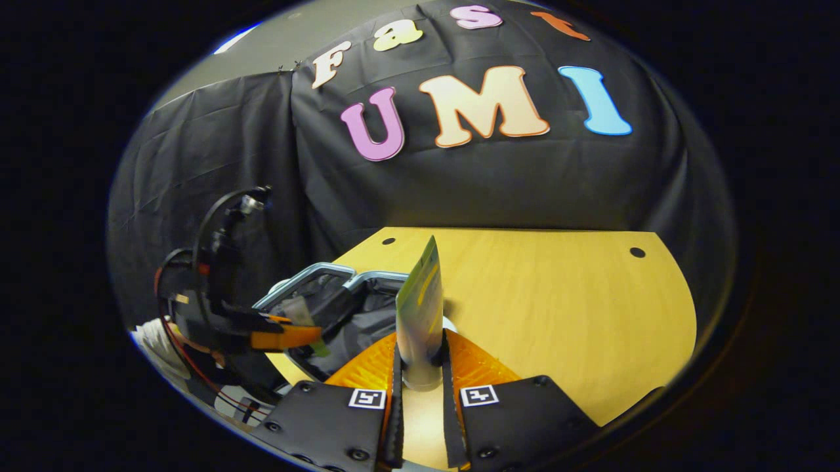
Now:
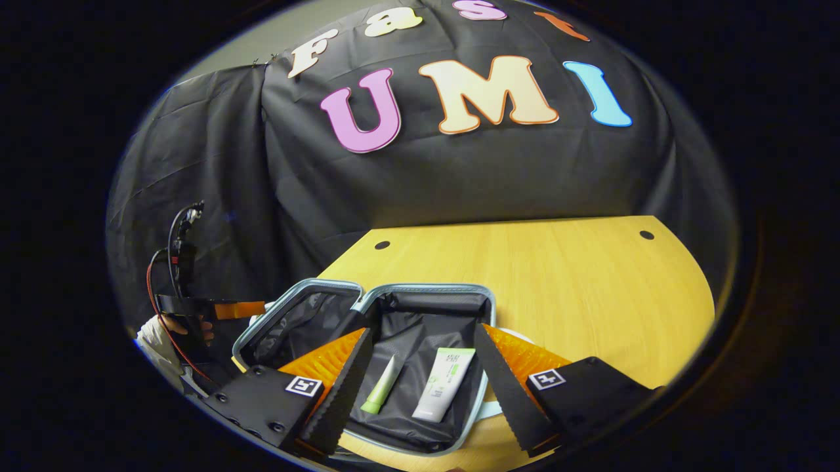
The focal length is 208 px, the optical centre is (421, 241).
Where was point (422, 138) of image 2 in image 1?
[423, 150]
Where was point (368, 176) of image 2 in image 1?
[381, 181]
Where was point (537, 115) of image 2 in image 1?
[526, 127]
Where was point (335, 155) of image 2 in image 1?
[353, 162]
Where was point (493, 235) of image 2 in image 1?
[481, 240]
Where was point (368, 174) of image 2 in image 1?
[381, 179]
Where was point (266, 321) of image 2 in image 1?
[281, 293]
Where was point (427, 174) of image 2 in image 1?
[428, 182]
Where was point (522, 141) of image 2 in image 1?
[513, 153]
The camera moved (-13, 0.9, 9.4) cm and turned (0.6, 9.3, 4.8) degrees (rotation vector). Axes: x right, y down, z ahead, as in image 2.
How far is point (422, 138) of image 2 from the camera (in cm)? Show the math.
In image 1: (423, 150)
Lens distortion: too large to triangulate
Depth ~ 56.1 cm
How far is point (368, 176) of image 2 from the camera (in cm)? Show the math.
In image 1: (381, 181)
Lens distortion: too large to triangulate
Depth ~ 67.8 cm
